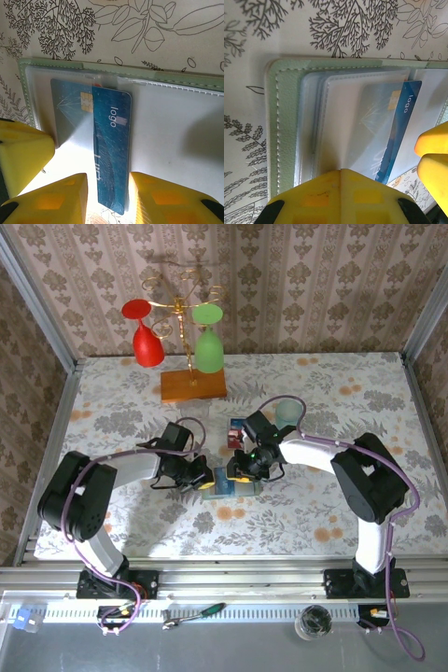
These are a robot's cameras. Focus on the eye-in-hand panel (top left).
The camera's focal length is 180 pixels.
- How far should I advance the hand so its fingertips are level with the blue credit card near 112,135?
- The blue credit card near 112,135: 0.016 m.
